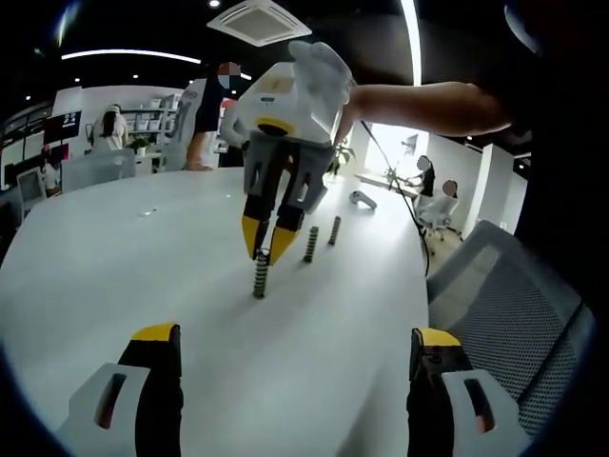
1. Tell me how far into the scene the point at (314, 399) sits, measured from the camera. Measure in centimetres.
About 12 centimetres.
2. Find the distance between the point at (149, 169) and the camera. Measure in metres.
About 1.95 metres.
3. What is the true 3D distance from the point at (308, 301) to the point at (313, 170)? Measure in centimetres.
About 15 centimetres.
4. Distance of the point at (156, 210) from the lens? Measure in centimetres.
About 40 centimetres.
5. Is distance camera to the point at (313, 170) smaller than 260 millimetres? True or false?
True.
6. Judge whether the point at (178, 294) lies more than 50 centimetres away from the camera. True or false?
False.
